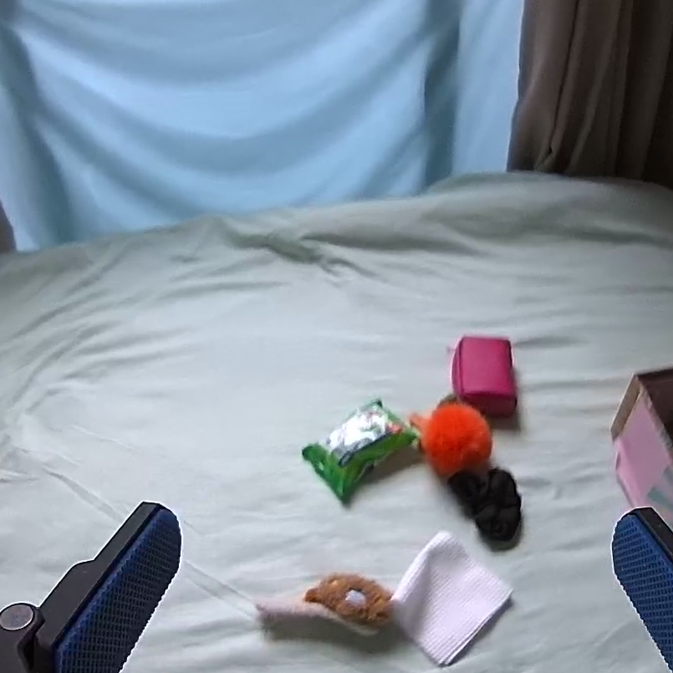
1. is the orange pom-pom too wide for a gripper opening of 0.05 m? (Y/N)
Y
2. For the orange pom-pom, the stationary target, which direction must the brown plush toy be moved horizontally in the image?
Right
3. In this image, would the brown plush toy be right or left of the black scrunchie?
Left
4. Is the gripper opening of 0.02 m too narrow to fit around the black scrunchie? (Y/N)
Y
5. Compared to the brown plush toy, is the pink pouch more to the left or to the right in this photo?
Right
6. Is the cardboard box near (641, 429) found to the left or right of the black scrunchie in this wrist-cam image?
Right
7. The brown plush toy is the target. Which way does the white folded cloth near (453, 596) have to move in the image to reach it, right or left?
Left
